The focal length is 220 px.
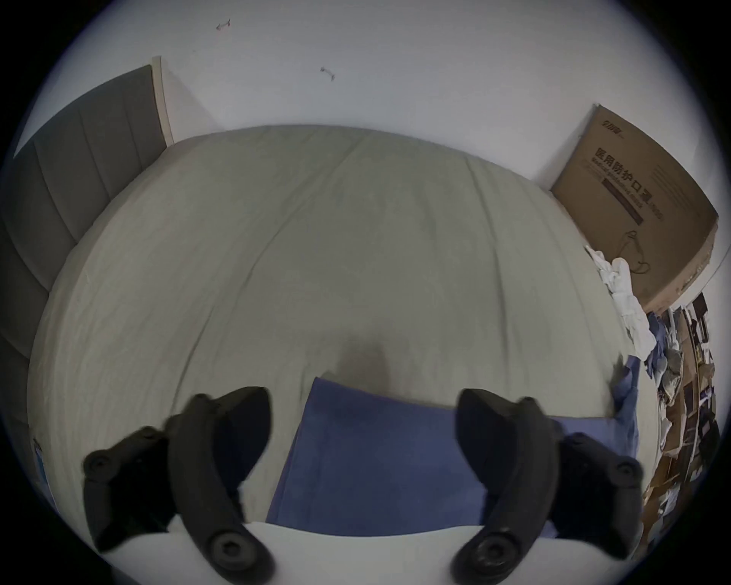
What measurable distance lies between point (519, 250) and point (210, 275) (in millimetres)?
417

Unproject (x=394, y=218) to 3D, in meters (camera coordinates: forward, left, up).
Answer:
(0.266, -0.037, 0.096)

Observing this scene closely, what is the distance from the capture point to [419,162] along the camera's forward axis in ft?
1.327

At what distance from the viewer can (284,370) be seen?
148 millimetres

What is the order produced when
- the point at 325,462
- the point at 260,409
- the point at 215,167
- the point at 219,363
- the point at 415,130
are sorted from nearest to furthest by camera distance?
the point at 260,409 → the point at 325,462 → the point at 219,363 → the point at 215,167 → the point at 415,130

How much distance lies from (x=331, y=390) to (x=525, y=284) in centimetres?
27.6

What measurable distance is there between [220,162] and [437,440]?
54.6 centimetres

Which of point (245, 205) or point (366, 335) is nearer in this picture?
point (366, 335)

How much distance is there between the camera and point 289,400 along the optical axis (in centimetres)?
13.7

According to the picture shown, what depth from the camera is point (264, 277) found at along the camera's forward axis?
0.190 m

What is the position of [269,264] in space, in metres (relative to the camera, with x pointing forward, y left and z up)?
(0.199, 0.095, 0.029)

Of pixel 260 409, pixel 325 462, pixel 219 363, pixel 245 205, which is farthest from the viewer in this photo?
pixel 245 205

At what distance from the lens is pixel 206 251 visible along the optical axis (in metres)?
0.197

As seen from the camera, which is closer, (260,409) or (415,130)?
(260,409)

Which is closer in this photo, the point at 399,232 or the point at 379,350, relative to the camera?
the point at 379,350

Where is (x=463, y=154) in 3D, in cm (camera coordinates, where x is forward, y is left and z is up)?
(53.7, -30.3, 43.2)

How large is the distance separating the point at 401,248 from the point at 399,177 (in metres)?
0.185

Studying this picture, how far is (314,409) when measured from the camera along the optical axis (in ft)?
0.444

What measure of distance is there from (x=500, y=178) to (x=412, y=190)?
1.260 feet

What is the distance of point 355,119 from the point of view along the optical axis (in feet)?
1.695

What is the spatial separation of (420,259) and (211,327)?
21.8 cm

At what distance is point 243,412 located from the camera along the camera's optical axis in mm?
67

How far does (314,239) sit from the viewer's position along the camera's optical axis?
0.226 meters
